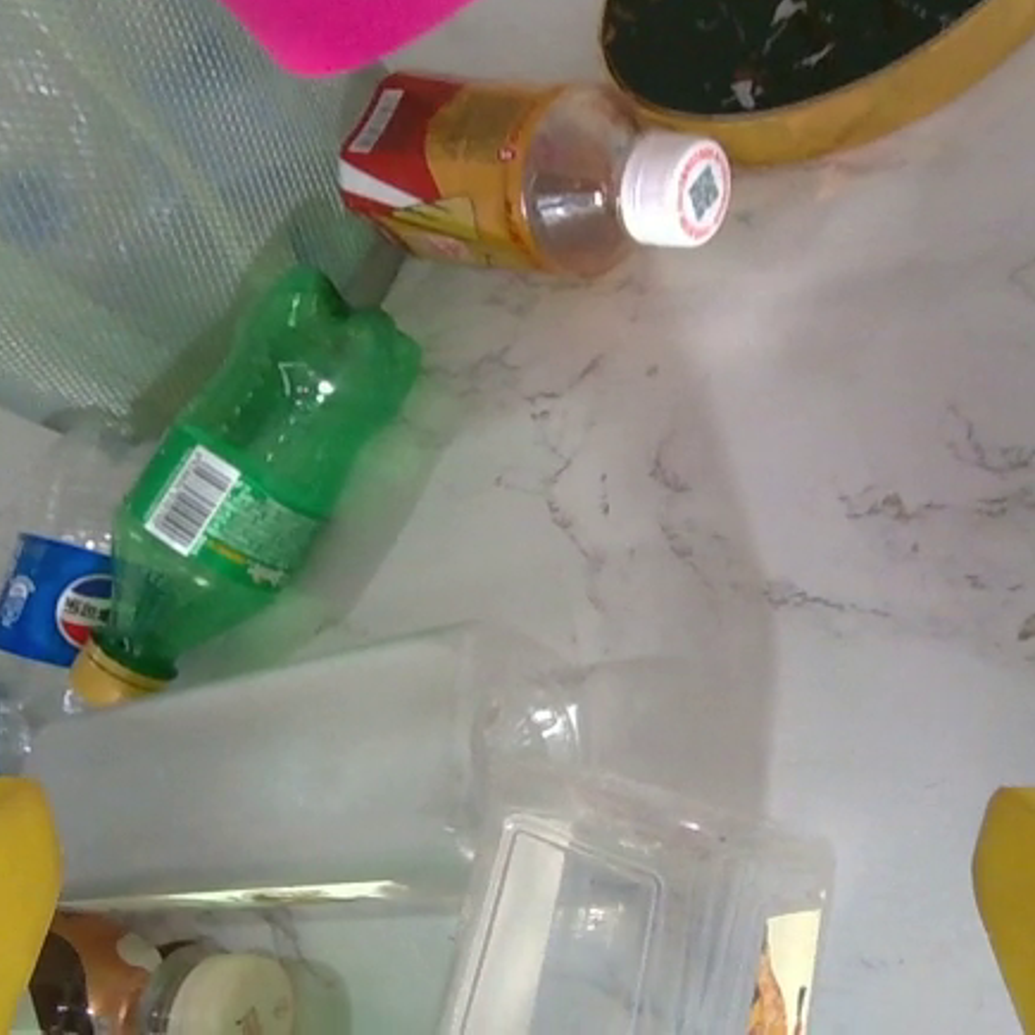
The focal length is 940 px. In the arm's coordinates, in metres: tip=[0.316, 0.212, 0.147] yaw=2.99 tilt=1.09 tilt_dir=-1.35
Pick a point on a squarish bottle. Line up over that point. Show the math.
Squarish bottle: at (515, 177)
Spot straight below the gripper: (894, 937)
Gap right in the image ≈ -0.051 m
Gap up in the image ≈ 0.195 m
Image right, in the arm's axes = (cos(yaw), sin(yaw)) = (cos(2.99), sin(2.99)) = (-0.989, 0.151)
Image up, in the arm's axes = (-sin(yaw), cos(yaw)) = (-0.151, -0.989)
Move = gap right × image right + gap up × image up = -0.051 × (-0.989, 0.151) + 0.195 × (-0.151, -0.989) = (0.021, -0.201) m
Goal = tip + move = (0.316, 0.212) + (0.021, -0.201) = (0.337, 0.011) m
Distance to move = √(0.021² + (-0.201)²) = 0.202 m
Lined up already (within 0.02 m)? 0.202 ≥ 0.02, so no
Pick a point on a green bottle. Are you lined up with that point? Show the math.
Green bottle: at (222, 517)
Spot straight below the gripper: (894, 937)
Gap right in the image ≈ -0.166 m
Gap up in the image ≈ 0.121 m
Image right, in the arm's axes = (cos(yaw), sin(yaw)) = (cos(2.99), sin(2.99)) = (-0.989, 0.151)
Image up, in the arm's axes = (-sin(yaw), cos(yaw)) = (-0.151, -0.989)
Move = gap right × image right + gap up × image up = -0.166 × (-0.989, 0.151) + 0.121 × (-0.151, -0.989) = (0.146, -0.145) m
Goal = tip + move = (0.316, 0.212) + (0.146, -0.145) = (0.462, 0.067) m
Distance to move = √(0.146² + (-0.145)²) = 0.206 m
Lined up (within 0.02 m)? 0.206 ≥ 0.02, so no
